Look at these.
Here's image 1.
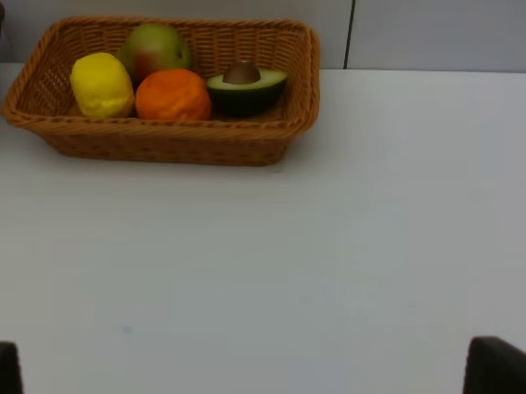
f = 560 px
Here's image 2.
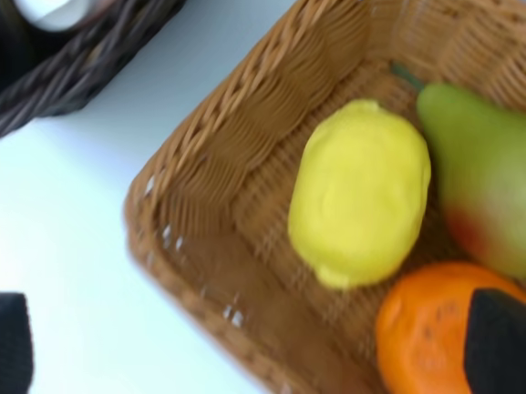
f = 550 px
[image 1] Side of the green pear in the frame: left.
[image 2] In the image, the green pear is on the right.
